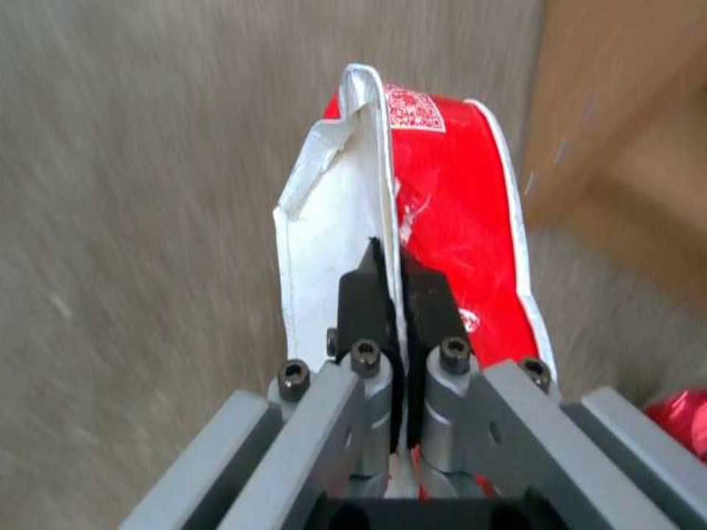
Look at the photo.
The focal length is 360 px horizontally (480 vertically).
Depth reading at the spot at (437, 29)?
Approx. 31.2 cm.
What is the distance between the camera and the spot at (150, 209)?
Approx. 21.8 cm.
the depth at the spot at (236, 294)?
Approx. 21.6 cm.
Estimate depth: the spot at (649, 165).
Approx. 21.5 cm.
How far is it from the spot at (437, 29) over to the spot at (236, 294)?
Approx. 24.1 cm.
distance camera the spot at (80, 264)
Approx. 20.1 cm.
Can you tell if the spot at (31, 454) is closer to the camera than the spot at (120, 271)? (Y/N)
Y.
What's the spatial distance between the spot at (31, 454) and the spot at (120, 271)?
Approx. 7.7 cm.
